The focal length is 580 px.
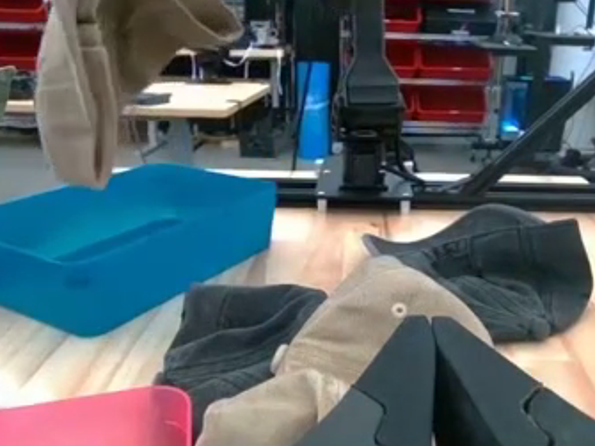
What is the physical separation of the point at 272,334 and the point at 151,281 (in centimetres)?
14.4

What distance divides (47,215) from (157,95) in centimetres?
175.6

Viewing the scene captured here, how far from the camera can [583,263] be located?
48.0 centimetres

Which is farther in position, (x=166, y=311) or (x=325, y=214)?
(x=325, y=214)

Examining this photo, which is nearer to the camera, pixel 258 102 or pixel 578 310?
pixel 578 310

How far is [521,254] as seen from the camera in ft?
1.623

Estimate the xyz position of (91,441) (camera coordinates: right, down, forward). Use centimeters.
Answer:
(-10.0, 10.8, 29.5)

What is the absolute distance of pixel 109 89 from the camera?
40.4 cm

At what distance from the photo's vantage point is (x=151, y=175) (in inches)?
28.04

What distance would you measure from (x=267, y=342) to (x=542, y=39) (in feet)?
11.769

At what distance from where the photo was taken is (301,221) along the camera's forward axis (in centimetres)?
72.5

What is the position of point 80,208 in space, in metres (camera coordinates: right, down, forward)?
(-0.224, -0.014, 0.640)

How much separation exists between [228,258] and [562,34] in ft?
11.409

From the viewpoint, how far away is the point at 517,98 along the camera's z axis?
431.1 cm

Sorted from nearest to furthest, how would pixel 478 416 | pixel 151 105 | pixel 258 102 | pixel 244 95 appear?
1. pixel 478 416
2. pixel 151 105
3. pixel 244 95
4. pixel 258 102

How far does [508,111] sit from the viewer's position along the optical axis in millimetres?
4371

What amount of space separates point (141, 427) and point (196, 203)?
16.33 inches

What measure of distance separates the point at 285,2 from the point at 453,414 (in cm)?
427.6

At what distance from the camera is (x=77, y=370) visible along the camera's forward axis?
0.433 meters

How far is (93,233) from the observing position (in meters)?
0.653

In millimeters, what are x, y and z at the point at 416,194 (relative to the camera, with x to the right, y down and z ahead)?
(162, -38, 767)

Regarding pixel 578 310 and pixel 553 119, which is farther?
pixel 553 119

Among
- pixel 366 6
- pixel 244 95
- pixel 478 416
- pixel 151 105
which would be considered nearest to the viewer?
pixel 478 416
